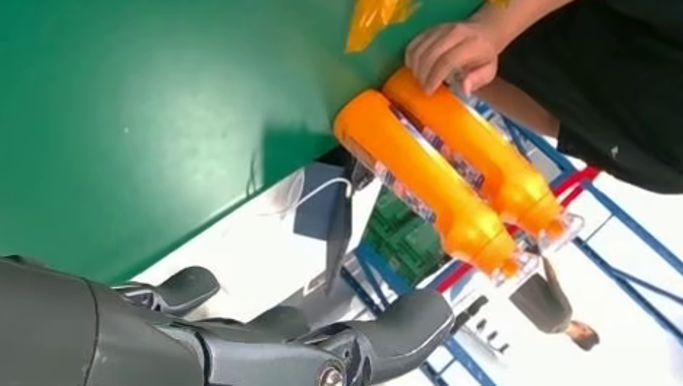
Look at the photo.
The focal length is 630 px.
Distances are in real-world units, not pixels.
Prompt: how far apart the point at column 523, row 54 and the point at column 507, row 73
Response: ~5 centimetres

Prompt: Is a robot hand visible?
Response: Yes, a grey one

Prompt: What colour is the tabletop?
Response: Green

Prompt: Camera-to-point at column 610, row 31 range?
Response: ~81 centimetres

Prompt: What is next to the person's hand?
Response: Two orange bottles are next to the person's hand.

